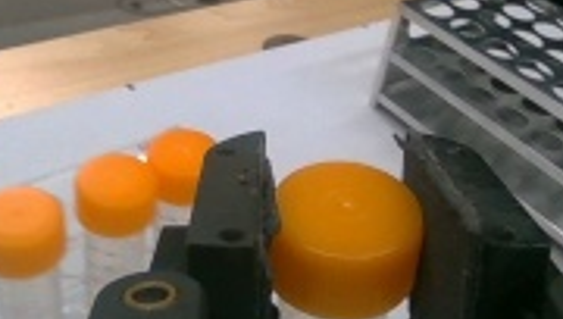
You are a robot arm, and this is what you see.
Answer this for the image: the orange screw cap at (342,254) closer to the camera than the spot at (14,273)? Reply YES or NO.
YES.
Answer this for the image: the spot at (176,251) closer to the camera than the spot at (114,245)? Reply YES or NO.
YES.
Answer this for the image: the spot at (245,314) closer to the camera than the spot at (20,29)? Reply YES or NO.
YES.
